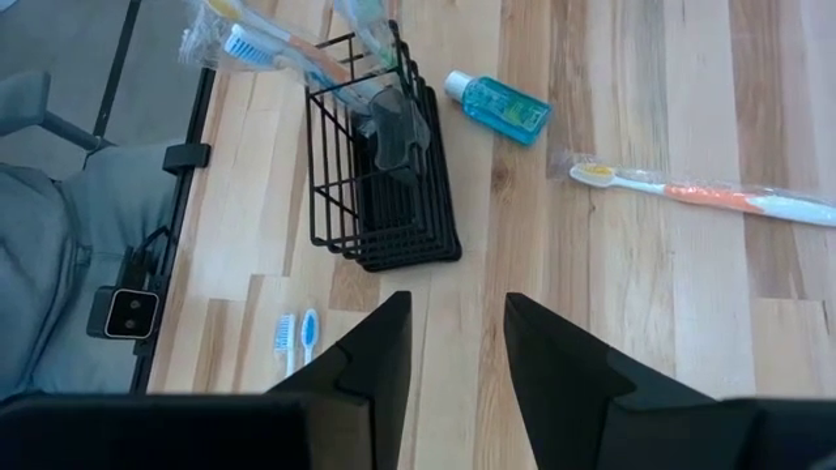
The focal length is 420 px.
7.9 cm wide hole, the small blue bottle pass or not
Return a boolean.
True

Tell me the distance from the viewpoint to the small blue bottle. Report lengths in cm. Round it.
34

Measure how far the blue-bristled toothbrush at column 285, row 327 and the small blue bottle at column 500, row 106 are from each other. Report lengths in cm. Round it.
26

